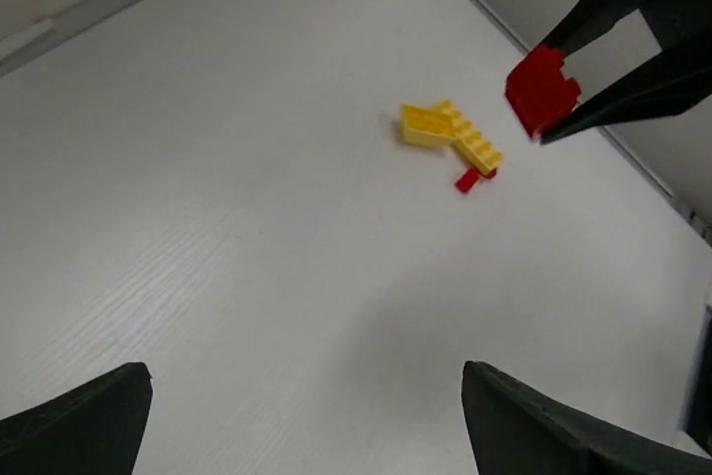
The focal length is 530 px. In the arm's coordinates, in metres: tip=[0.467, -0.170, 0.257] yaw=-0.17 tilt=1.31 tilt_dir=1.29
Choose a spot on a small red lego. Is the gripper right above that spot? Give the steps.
Small red lego: pixel (541, 97)
Going straight down, the gripper lands at: (172, 466)
Offset right in the image ≈ 0.117 m
Offset up in the image ≈ 0.147 m
Image right, in the arm's axes = (cos(yaw), sin(yaw)) = (cos(-0.17), sin(-0.17)) = (0.986, -0.169)
Image up, in the arm's axes = (-sin(yaw), cos(yaw)) = (0.169, 0.986)
Move = offset right × image right + offset up × image up = 0.117 × (0.986, -0.169) + 0.147 × (0.169, 0.986) = (0.140, 0.125) m
Goal = tip + move = (0.467, -0.170) + (0.140, 0.125) = (0.607, -0.045) m
Length of the move = √(0.140² + 0.125²) = 0.188 m
Lined up (within 0.02 m)? 0.188 ≥ 0.02, so no
